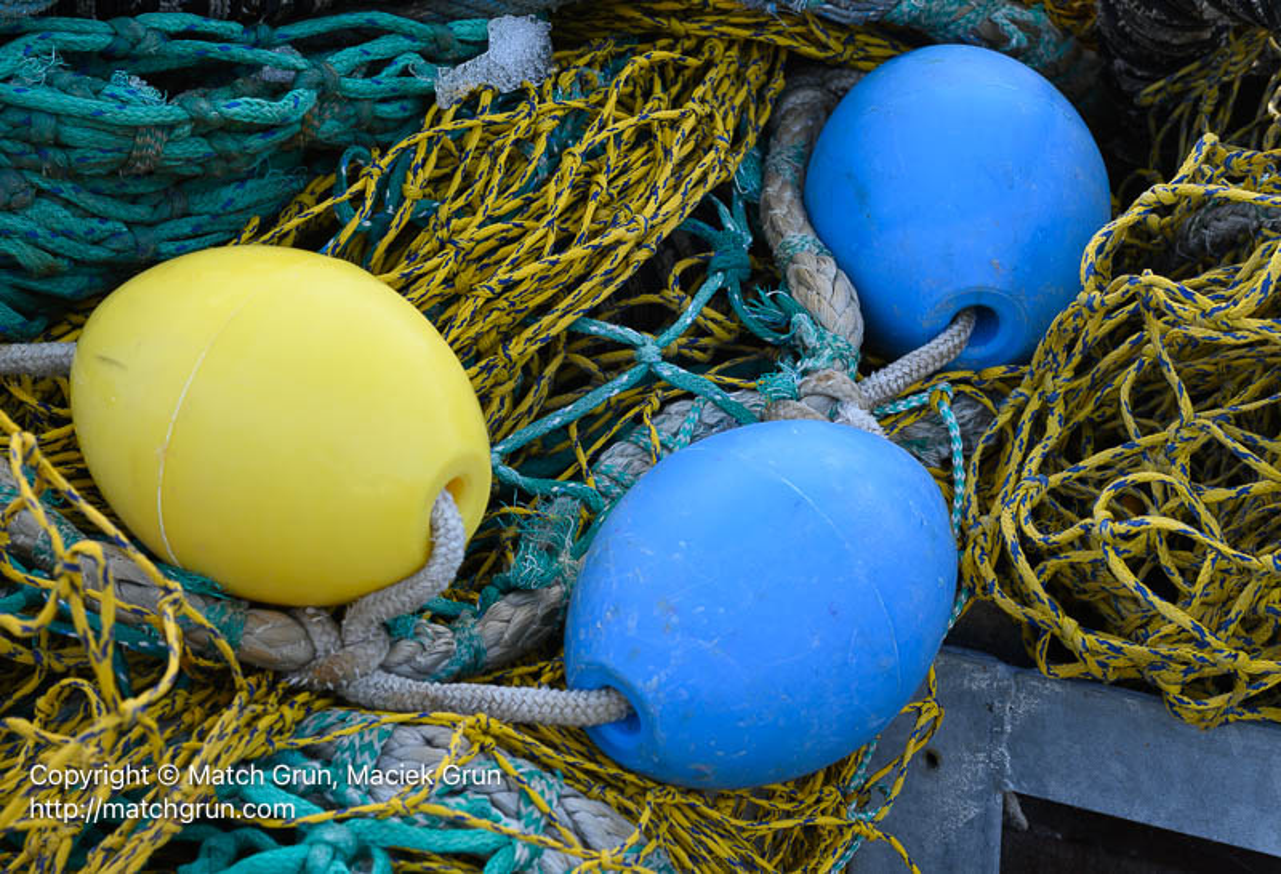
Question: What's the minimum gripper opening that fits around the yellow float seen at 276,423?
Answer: 5 inches

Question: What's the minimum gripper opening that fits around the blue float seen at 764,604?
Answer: 5 inches

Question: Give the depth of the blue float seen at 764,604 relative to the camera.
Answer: 26 inches

